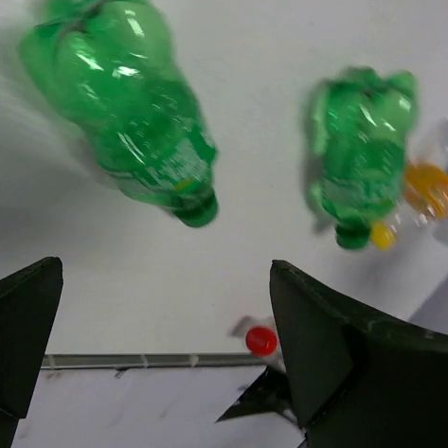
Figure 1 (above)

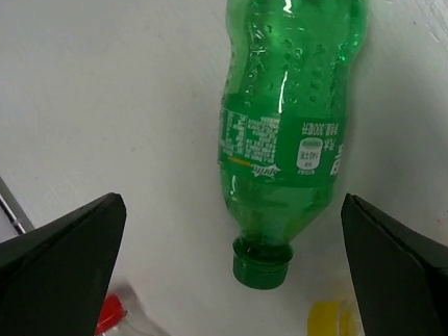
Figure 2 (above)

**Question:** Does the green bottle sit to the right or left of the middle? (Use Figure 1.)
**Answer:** left

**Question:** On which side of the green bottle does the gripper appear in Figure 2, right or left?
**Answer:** left

